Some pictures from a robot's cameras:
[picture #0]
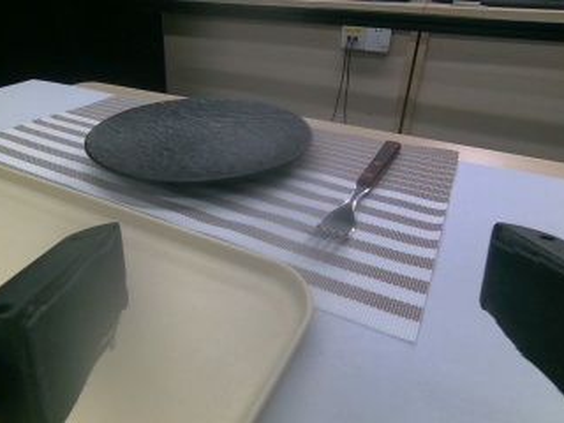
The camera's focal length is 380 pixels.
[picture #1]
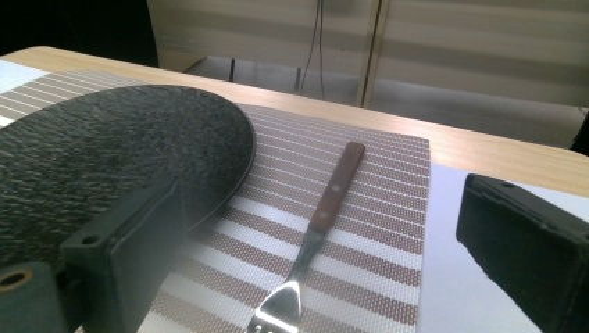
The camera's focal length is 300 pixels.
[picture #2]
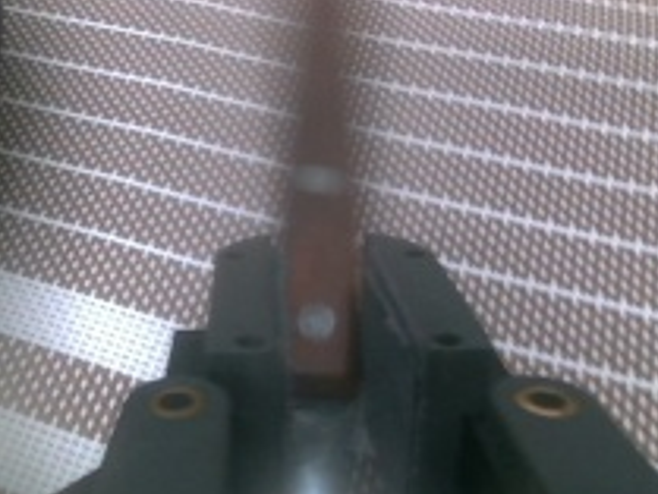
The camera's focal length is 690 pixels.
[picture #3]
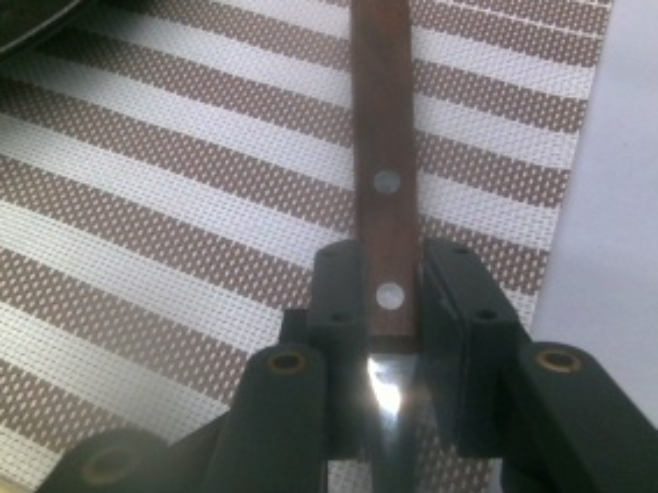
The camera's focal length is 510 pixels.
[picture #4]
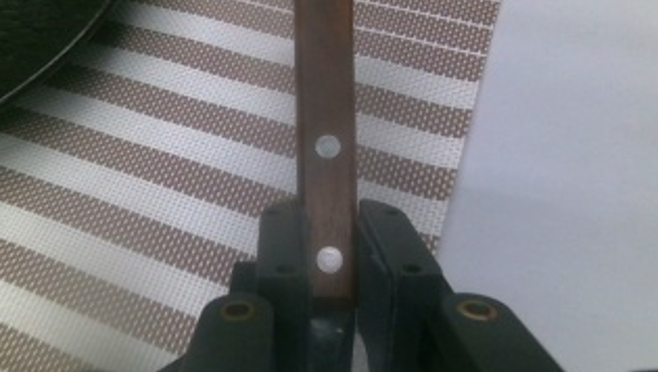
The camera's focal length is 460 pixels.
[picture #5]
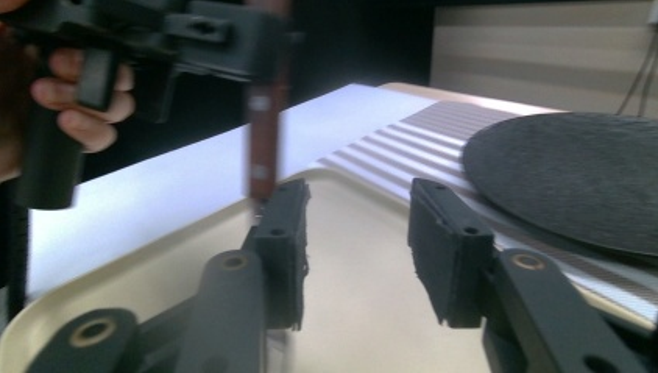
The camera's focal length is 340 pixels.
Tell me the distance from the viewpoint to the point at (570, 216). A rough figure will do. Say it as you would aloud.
Twenty-three centimetres
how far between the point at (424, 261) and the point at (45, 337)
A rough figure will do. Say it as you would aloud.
Twenty-five centimetres
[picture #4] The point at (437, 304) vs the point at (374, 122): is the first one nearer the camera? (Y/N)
Y
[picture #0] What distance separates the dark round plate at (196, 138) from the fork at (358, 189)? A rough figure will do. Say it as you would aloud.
Seventeen centimetres
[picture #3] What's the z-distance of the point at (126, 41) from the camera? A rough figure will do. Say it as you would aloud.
Fifteen centimetres
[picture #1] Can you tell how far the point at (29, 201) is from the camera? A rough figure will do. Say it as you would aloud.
Twenty centimetres
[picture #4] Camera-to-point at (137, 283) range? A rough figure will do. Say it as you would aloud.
Thirteen centimetres
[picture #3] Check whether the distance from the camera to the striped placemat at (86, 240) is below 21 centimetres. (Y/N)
Y
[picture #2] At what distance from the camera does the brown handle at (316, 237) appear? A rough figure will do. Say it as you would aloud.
Nine centimetres
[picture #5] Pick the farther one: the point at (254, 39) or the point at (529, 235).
The point at (529, 235)
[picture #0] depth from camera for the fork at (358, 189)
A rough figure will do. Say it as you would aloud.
Thirty-one centimetres
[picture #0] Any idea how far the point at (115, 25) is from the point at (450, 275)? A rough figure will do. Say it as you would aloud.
One hundred twenty-two centimetres
